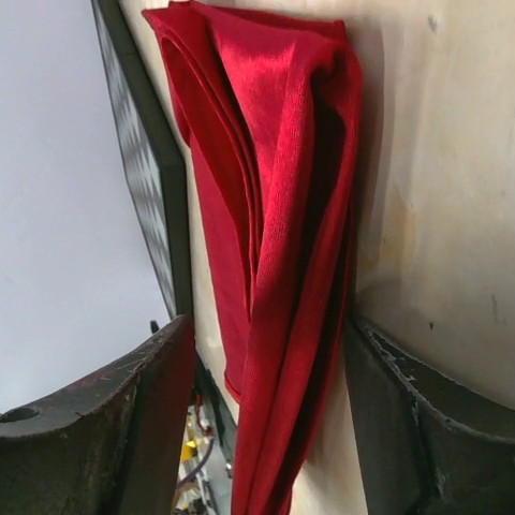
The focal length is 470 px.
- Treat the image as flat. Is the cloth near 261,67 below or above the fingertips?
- above
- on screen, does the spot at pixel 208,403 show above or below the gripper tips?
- below
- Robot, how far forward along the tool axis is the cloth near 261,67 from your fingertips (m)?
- 0.04 meters
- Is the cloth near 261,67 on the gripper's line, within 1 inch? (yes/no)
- no
